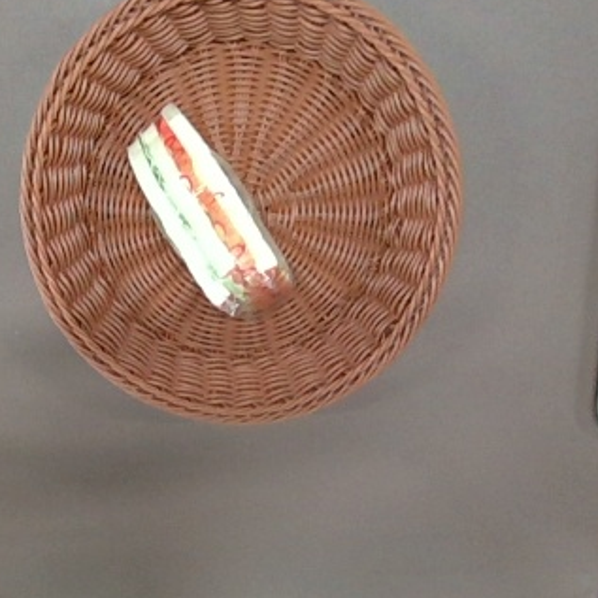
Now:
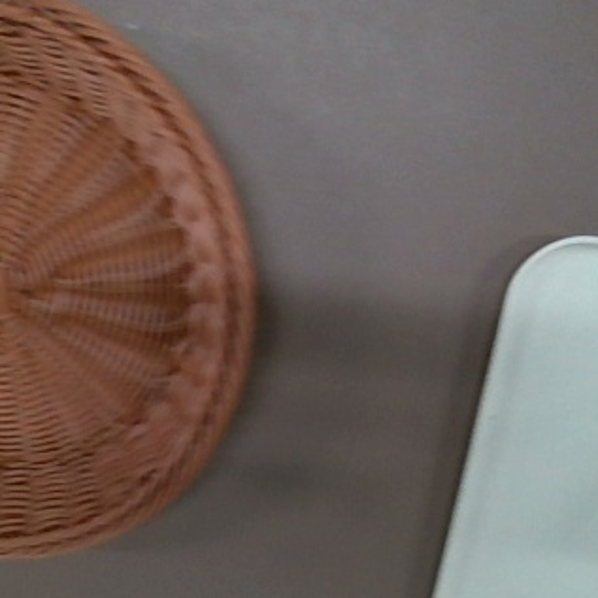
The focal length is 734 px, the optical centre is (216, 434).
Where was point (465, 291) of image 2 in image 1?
[595, 141]
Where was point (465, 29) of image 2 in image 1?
out of view
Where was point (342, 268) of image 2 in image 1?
[501, 143]
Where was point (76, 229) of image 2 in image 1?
[300, 151]
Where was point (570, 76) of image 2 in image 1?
out of view
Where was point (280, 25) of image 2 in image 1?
out of view
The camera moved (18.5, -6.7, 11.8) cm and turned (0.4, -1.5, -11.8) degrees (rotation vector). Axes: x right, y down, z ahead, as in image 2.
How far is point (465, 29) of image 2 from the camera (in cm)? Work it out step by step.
In image 1: out of view, so can't triangulate
Estimated depth ≈ 34.7 cm
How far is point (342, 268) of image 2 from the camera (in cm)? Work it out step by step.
In image 1: (501, 143)
Lens distortion: small
Corrected for the turn = (501, 143) rotated by (-0.4, 1.5, 11.8) degrees = (576, 212)
Disparity in x = 576 − 342 = 234 px
Pixels from centre = 576 − 216 = 360 px
Depth = (focal length × move right − pixels from centre × move ahead) / disparity = (734 × 18.5 − 360 × 11.8) / 234 = (13579 − 4248) / 234 = 9331 / 234 = 39.9 cm
